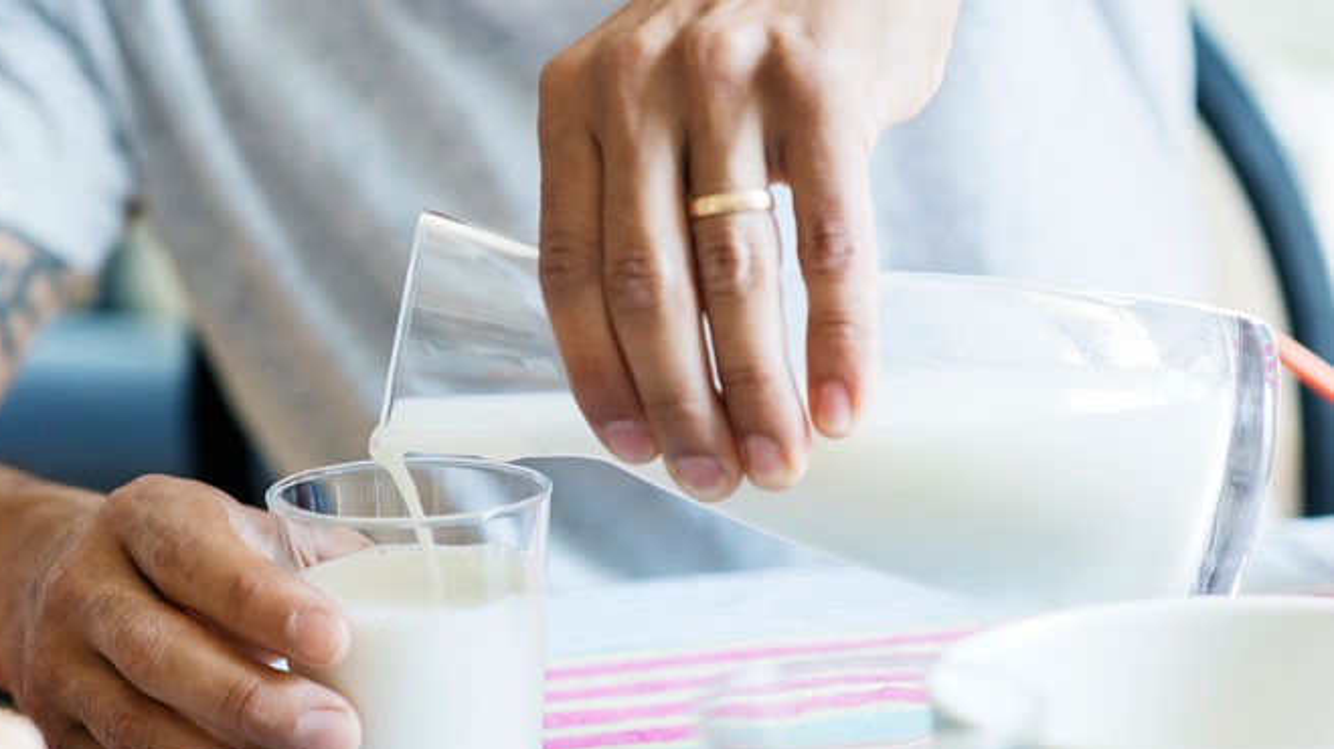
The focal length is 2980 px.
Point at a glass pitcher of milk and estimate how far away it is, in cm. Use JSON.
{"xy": [938, 438], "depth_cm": 74.6}
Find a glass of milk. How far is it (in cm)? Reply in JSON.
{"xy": [430, 644], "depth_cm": 69.6}
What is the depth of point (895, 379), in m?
0.741
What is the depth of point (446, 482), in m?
0.737
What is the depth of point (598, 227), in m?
0.720
